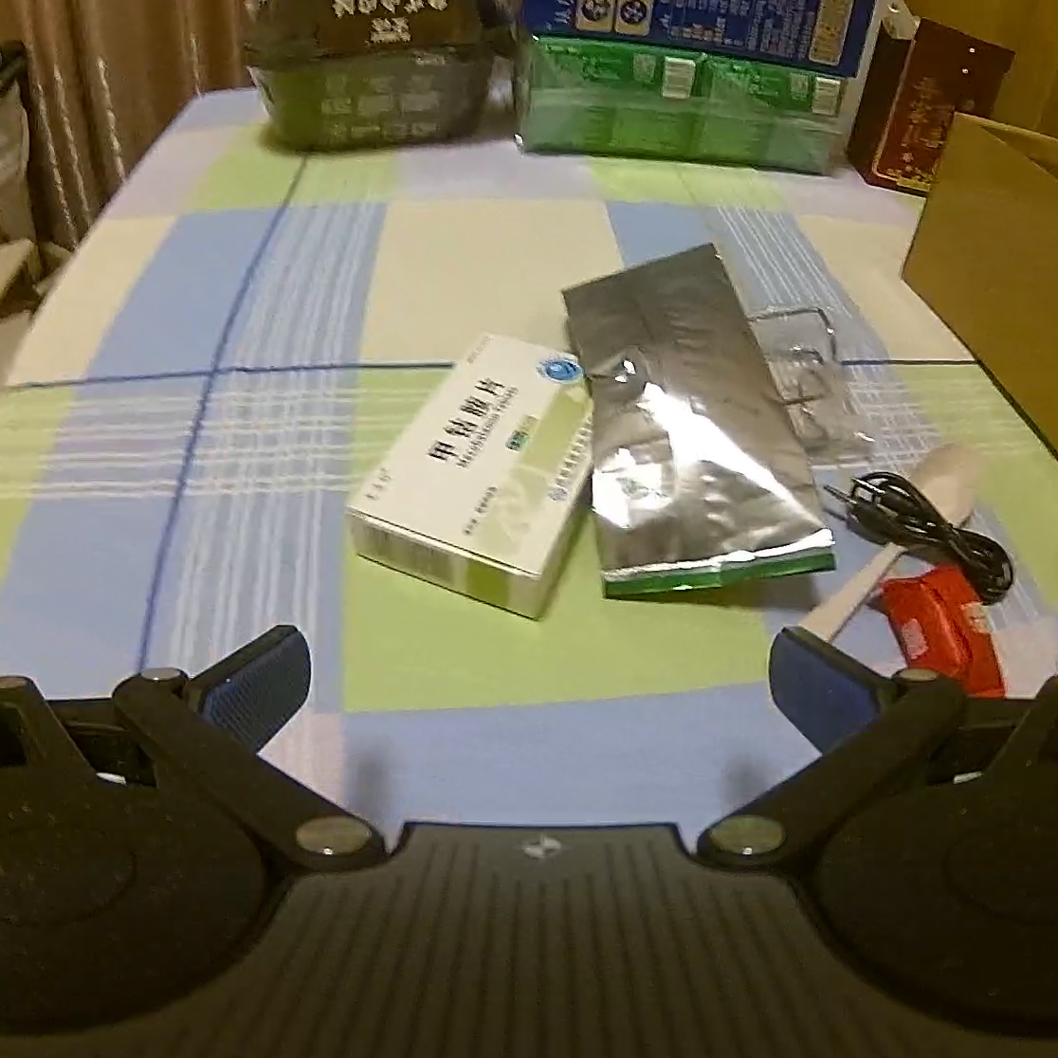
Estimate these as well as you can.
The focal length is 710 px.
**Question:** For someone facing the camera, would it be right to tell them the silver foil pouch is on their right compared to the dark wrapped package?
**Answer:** no

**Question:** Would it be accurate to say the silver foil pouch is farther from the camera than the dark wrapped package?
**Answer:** no

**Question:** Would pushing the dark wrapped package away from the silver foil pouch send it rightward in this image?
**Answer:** no

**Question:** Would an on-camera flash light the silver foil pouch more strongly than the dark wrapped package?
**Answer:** yes

